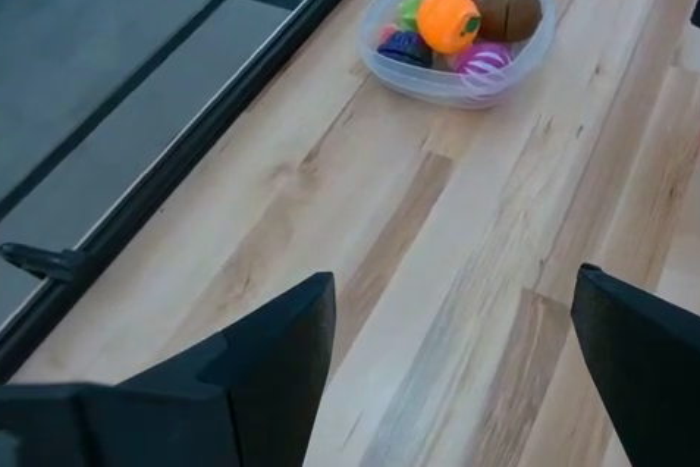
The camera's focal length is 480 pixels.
For the gripper to line up with the orange toy fruit at pixel x=449, y=16, what vertical move in the gripper's own frame is needed? (Unit: cm) Positive means down. -7.0
What is the projected distance from the fingertips to the orange toy fruit at pixel x=449, y=16 along the approach direction? (Unit: cm) 33.6
